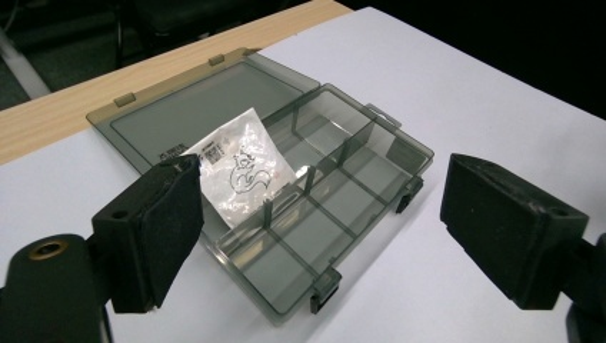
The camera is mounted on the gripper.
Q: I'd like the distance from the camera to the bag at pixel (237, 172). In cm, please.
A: 24.9 centimetres.
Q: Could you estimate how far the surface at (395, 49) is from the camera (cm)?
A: 46.5 centimetres.
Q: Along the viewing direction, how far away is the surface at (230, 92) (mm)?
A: 347 millimetres.
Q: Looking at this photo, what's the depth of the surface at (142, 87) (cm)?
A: 37.2 centimetres.
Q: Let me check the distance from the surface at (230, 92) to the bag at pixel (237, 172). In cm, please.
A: 13.6 centimetres.
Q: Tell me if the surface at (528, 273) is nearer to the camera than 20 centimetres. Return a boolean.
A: True
